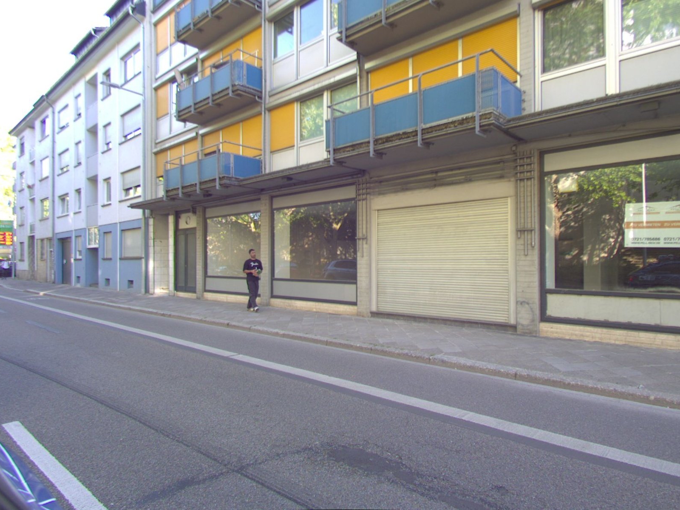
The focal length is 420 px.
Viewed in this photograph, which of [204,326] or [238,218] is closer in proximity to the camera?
[204,326]

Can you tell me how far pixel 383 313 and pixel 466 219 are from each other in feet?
9.74

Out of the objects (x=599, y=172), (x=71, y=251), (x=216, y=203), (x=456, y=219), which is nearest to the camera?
(x=599, y=172)

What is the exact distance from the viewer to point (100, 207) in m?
23.1

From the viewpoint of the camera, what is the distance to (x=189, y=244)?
54.5ft

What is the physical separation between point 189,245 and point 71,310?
4.48 meters

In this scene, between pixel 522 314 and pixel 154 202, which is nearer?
pixel 522 314

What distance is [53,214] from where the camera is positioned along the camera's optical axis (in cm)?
2928

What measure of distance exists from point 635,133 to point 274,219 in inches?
371

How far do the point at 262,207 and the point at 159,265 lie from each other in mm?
7932

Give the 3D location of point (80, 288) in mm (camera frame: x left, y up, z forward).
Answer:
(15296, -1934, 25383)

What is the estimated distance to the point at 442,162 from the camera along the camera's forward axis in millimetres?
9031

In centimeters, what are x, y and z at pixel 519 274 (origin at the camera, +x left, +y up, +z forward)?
(-341, -35, 796)

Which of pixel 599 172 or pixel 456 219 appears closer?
pixel 599 172

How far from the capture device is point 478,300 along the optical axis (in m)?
8.59

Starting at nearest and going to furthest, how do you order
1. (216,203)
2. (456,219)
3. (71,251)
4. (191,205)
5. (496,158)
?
(496,158), (456,219), (216,203), (191,205), (71,251)

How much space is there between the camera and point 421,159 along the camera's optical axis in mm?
9325

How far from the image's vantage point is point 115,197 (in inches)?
848

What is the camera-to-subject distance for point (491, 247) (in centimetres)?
842

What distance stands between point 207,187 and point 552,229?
957 cm

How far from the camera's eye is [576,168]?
737cm

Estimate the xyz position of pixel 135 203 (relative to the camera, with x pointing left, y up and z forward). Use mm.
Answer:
(9430, 2301, 19827)

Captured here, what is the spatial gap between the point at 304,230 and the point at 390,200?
9.94 meters
